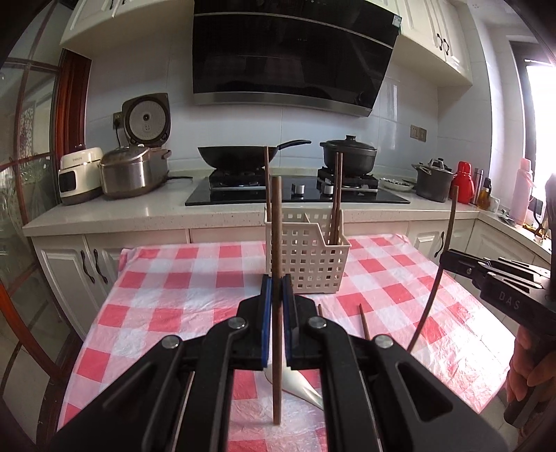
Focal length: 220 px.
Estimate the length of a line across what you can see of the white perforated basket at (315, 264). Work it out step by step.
Actual size ~ 16.1 cm
Opposite edges: (316, 208), (316, 293)
Apparent size = 293 - 208 = 85 px
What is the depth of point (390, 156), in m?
1.193
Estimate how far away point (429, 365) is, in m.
0.213
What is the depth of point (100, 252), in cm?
50.9
